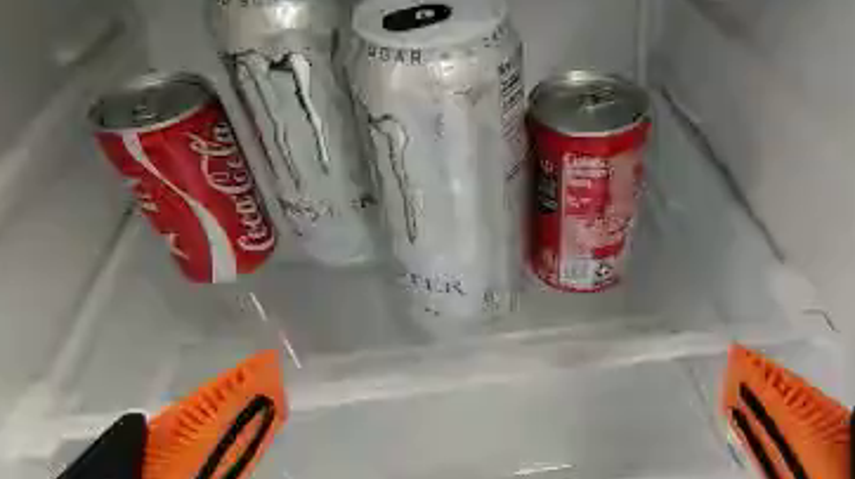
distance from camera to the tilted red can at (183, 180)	27cm.
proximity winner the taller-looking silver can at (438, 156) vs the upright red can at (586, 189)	The taller-looking silver can.
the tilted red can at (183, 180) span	11cm.
